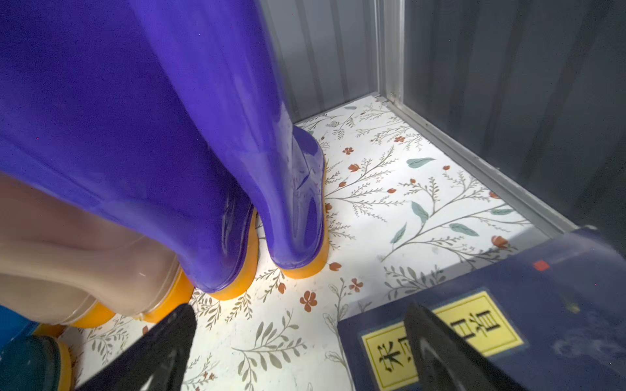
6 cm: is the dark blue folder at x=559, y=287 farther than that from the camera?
yes
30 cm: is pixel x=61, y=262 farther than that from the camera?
no
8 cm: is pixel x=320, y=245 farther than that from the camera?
yes
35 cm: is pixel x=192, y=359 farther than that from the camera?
no
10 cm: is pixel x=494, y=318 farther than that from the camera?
yes
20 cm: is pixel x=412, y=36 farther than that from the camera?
yes
